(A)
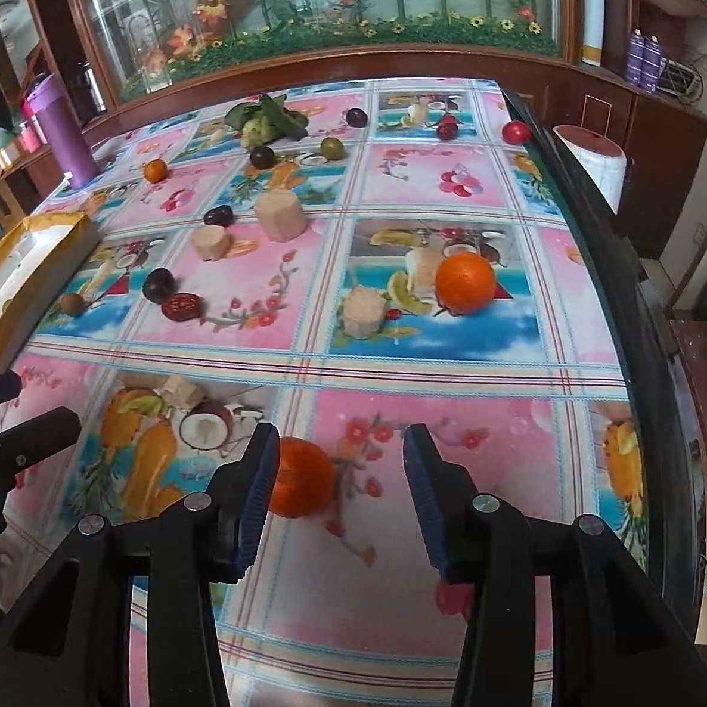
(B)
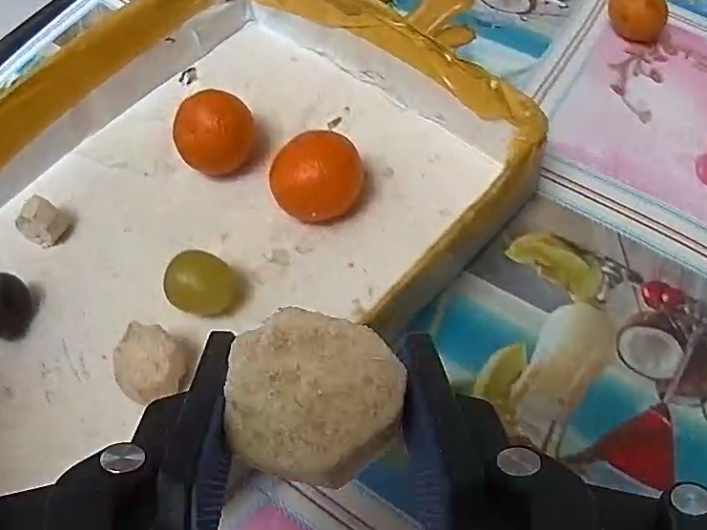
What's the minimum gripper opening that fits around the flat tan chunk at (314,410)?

1.3 inches

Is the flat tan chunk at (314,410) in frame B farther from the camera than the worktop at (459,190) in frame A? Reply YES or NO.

NO

